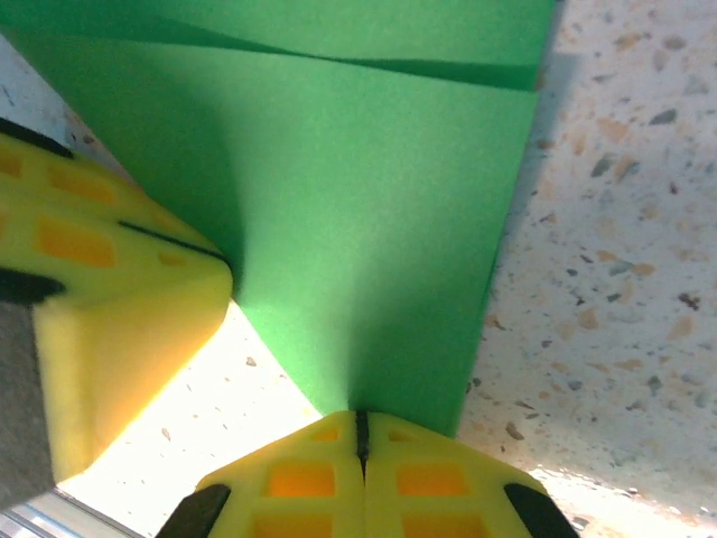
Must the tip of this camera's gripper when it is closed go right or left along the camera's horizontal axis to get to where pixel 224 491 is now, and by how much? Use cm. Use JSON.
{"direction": "left", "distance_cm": 2.1}

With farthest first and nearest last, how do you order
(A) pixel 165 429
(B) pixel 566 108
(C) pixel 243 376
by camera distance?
1. (A) pixel 165 429
2. (C) pixel 243 376
3. (B) pixel 566 108

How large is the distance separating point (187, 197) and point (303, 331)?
0.034 metres

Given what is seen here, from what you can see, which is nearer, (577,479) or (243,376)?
(577,479)

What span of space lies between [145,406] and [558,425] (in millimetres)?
71

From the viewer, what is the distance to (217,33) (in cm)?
6.8

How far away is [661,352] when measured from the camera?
0.064 meters

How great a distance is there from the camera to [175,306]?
70 mm

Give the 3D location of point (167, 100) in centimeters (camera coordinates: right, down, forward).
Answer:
(-3.3, -3.0, 7.6)

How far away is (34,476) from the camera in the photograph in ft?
0.201

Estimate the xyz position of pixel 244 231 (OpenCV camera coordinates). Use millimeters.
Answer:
(-21, -8, 81)

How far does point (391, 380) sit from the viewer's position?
83 millimetres

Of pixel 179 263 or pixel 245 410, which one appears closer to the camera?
pixel 179 263

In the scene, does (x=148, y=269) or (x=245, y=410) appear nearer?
(x=148, y=269)

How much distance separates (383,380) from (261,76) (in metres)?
0.057

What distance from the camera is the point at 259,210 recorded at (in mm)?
78

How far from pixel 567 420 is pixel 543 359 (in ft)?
0.042

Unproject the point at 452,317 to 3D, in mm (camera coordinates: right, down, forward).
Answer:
(15, 7, 73)

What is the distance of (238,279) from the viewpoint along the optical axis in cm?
8.8

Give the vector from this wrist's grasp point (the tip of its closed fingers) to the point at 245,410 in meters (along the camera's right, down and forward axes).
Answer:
(-0.029, -0.001, 0.014)

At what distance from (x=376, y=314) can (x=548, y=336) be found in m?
0.028

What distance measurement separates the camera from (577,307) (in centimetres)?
6.6

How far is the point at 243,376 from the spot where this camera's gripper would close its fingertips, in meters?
0.032

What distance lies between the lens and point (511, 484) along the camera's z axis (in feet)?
0.205

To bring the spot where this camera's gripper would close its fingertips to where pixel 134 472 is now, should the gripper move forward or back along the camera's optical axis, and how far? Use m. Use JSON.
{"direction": "forward", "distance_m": 0.051}

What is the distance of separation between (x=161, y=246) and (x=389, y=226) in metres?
0.038

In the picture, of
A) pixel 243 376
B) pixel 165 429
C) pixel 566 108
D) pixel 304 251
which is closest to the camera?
pixel 566 108
